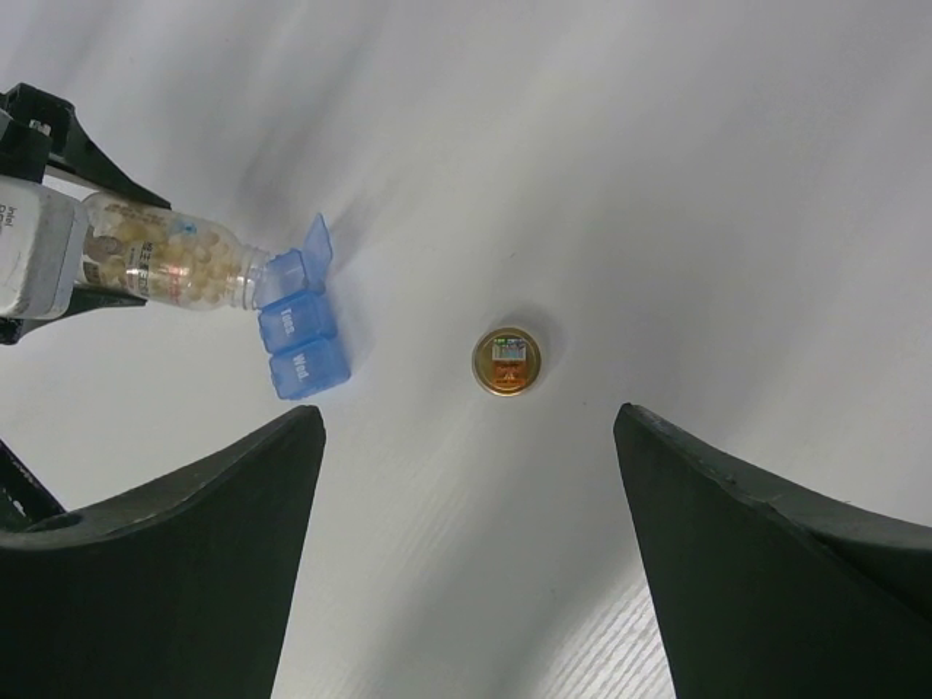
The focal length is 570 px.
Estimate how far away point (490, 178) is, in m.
0.329
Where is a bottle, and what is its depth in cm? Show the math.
Pixel: (153, 254)
Edges: (159, 300), (181, 214)
Size in pixels = √((181 - 159)² + (300 - 214)²) = 89 px
Physical size ≈ 4.7 cm
Depth = focal length × physical size / size in pixels = 570 × 4.7 / 89 = 30.1 cm
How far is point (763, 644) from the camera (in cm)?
7.6
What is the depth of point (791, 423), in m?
0.272
